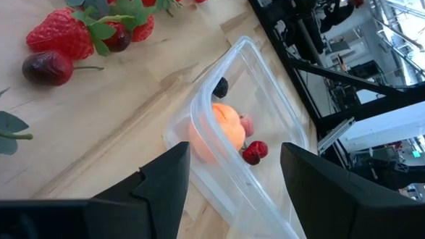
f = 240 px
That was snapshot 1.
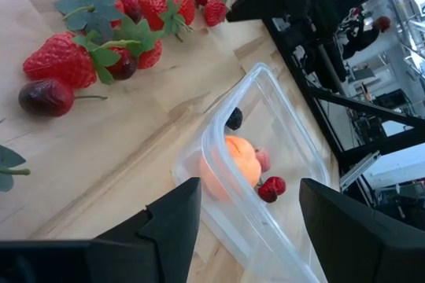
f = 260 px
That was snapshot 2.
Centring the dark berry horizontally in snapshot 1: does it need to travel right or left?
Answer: right
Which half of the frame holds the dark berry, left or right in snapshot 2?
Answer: left
